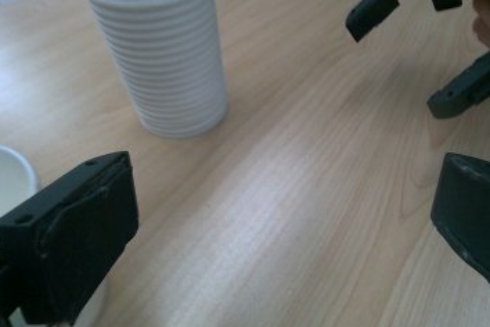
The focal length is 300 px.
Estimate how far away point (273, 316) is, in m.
0.15
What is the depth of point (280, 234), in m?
0.18
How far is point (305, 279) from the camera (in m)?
0.16
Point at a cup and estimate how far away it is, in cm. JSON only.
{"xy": [161, 32], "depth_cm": 16.4}
